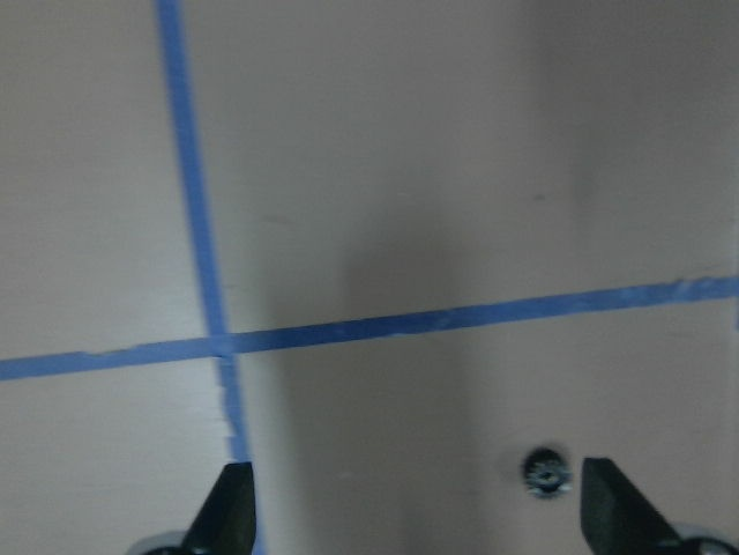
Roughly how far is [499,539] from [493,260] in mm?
144

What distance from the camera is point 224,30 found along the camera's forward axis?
0.223 meters

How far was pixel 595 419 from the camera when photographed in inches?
10.15

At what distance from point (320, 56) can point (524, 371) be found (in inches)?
6.64

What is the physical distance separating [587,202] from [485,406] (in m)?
0.105

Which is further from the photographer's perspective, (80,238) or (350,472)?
(350,472)

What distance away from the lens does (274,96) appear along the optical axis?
0.749 feet

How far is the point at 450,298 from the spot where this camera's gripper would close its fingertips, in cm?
10.2

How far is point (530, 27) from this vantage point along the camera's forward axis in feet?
0.726

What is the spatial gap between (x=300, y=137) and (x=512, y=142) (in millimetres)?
91

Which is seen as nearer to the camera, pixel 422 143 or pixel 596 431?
pixel 422 143

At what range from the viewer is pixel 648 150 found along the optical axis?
9.11 inches

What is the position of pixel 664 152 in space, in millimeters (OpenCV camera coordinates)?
(126, -55, 231)

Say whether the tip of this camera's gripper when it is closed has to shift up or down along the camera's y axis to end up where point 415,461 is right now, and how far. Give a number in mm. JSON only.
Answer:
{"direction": "down", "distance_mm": 32}

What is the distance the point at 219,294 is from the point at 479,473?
0.153m

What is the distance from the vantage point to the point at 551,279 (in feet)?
0.799

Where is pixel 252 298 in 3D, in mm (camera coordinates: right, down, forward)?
(-55, 9, 247)

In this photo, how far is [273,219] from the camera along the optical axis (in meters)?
0.239

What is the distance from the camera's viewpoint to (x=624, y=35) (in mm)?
222

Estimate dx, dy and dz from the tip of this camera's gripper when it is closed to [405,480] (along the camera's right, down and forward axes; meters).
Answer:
(0.004, 0.042, 0.105)

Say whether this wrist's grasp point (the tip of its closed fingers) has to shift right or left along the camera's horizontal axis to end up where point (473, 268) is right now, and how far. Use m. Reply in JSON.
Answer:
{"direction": "right", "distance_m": 0.034}

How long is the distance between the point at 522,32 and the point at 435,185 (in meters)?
0.071

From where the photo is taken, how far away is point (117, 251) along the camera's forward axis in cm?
24.3

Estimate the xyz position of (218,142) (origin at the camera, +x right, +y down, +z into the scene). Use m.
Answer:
(-0.067, -0.059, 0.233)
